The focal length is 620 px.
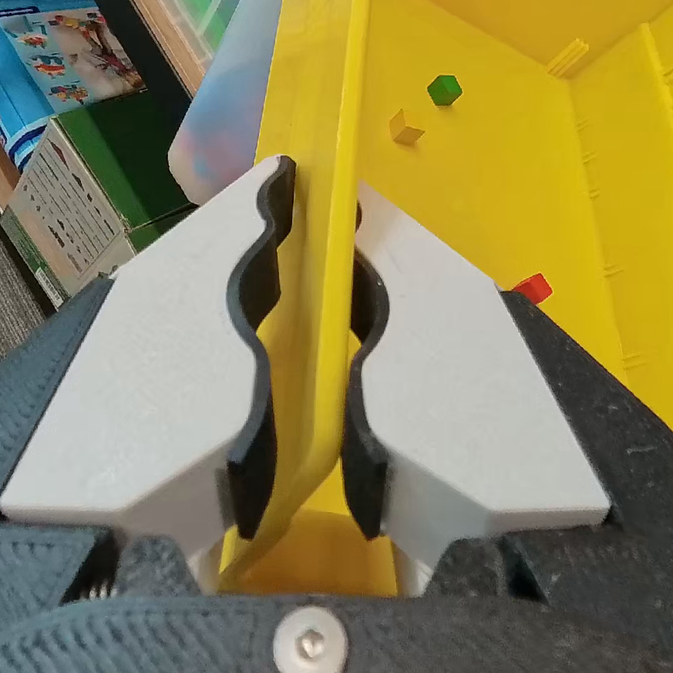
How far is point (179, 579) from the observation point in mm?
63

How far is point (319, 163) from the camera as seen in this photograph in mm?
120

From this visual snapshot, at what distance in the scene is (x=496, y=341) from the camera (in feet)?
0.28

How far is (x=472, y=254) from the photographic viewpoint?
0.25 meters

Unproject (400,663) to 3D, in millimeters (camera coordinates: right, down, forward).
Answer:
(5, 24, 55)

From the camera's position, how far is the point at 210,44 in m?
0.59

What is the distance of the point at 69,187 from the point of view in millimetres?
842

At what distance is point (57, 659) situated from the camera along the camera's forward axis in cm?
5.5

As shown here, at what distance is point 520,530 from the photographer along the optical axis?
69 mm

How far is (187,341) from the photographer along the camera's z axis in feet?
0.28
